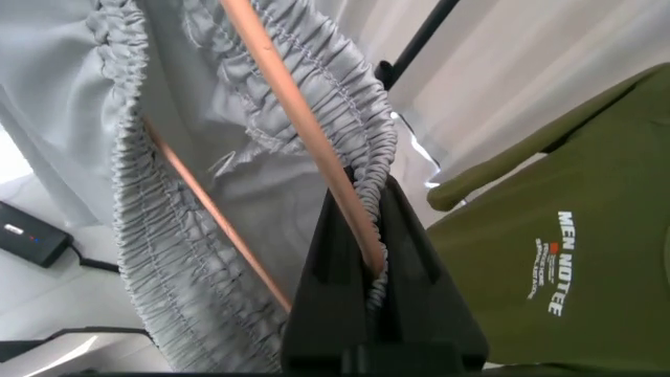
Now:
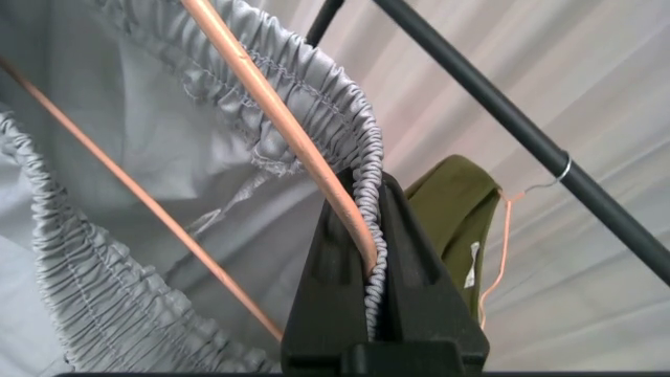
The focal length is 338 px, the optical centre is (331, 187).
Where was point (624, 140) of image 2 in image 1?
out of view
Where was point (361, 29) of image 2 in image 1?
out of view
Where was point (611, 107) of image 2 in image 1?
out of view
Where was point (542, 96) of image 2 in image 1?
out of view
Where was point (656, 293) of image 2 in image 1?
out of view
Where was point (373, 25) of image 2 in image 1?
out of view
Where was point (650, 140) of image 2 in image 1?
out of view
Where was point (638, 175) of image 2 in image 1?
out of view
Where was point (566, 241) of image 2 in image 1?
out of view
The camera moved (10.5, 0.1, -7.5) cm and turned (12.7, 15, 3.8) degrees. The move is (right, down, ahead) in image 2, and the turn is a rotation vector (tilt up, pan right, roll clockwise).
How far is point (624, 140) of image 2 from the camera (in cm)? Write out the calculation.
Same point in image 1: out of view, so can't triangulate
Depth by eye: about 83.0 cm
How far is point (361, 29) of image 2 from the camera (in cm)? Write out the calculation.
Same point in image 1: out of view, so can't triangulate
Depth by eye: about 113.8 cm
